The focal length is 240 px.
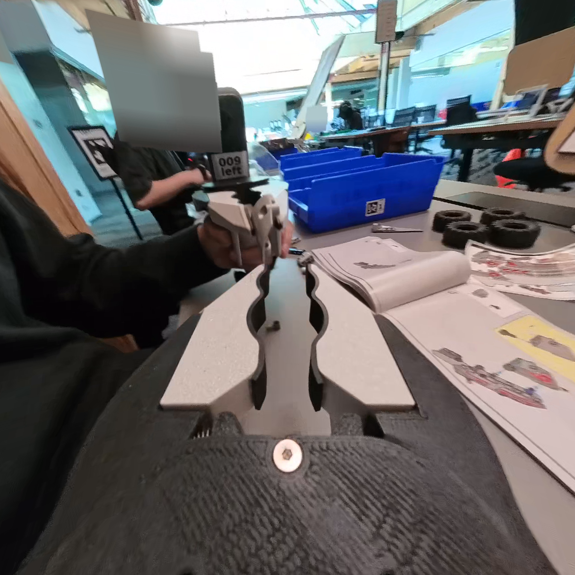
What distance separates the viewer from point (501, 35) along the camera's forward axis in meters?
4.331

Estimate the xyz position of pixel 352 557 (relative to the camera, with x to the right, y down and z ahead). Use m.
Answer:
(0.010, 0.042, 0.038)

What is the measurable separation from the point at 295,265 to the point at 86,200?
5.407 meters

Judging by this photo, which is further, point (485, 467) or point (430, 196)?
point (430, 196)

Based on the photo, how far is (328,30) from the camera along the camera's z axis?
15.805ft

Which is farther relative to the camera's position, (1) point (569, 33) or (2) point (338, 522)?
(1) point (569, 33)

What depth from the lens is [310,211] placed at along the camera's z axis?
1.499 ft

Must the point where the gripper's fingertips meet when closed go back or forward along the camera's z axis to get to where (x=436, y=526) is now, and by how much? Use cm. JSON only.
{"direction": "back", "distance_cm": 11.2}

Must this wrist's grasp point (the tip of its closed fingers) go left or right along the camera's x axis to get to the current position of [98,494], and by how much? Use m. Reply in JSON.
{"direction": "left", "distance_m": 0.037}

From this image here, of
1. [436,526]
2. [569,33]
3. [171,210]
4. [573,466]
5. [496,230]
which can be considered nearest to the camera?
[436,526]

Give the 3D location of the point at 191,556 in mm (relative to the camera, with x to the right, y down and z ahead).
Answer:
(-15, 42, 38)

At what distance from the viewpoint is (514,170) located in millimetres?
1740

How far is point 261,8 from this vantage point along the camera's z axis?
4.572 metres

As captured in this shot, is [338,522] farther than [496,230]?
No

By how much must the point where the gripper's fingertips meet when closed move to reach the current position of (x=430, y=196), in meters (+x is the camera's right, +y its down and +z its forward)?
(0.300, -0.177, 0.353)

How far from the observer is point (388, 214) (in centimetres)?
50.6

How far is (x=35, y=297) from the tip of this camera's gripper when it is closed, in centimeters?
31.5

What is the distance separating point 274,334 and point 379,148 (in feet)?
12.375

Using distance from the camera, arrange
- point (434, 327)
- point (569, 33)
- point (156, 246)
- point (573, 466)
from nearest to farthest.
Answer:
point (573, 466) < point (434, 327) < point (156, 246) < point (569, 33)

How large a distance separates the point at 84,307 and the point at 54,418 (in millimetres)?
174

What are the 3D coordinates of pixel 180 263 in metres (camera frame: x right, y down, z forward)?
(-0.141, -0.032, 0.317)

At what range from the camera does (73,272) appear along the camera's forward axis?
0.990 feet

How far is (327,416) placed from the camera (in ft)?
0.581

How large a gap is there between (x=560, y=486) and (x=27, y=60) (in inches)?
246.21

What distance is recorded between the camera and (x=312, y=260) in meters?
0.382

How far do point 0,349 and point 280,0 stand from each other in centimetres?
695.9

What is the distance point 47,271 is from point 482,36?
7.383m
